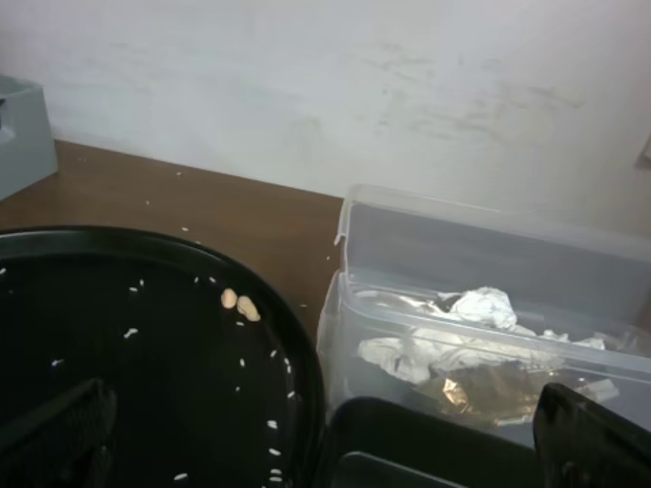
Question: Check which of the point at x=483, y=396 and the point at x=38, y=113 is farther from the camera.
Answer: the point at x=38, y=113

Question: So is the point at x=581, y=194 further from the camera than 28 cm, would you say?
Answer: yes

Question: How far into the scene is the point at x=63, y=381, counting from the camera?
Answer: 28.3 cm

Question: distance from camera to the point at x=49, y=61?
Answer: 58.7 cm

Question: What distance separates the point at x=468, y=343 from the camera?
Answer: 24.3 cm

